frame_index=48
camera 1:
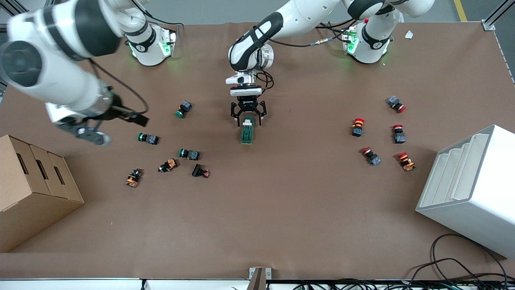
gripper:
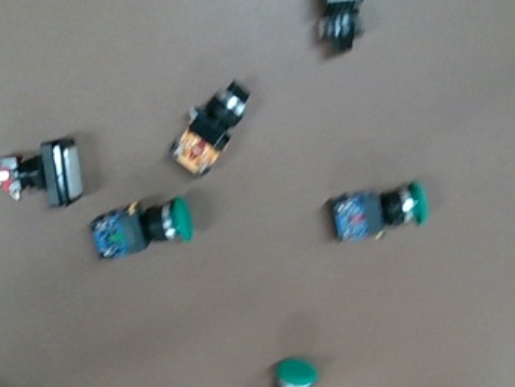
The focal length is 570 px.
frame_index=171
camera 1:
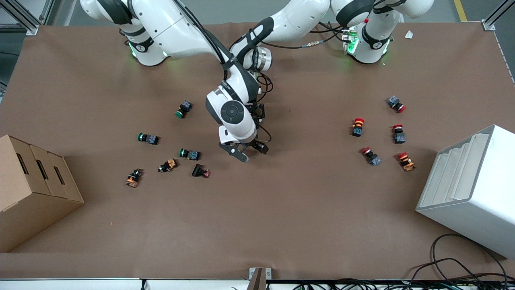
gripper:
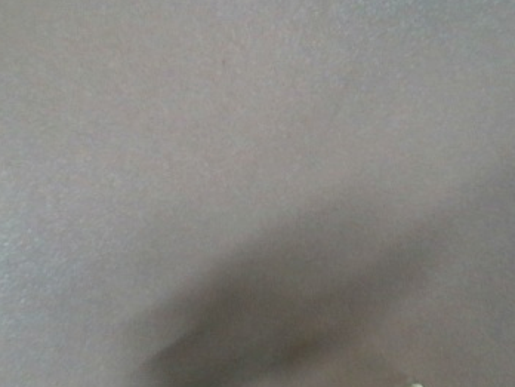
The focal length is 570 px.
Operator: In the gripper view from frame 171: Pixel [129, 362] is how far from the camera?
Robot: approximately 16.7 cm
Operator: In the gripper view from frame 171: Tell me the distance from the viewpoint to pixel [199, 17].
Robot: approximately 15.2 cm
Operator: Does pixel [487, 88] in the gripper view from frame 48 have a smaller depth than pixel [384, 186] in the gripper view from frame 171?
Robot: no
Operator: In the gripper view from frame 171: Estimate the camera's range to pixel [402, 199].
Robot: approximately 15.4 cm
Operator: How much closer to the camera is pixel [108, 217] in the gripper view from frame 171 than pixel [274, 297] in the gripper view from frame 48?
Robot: 35.6 cm
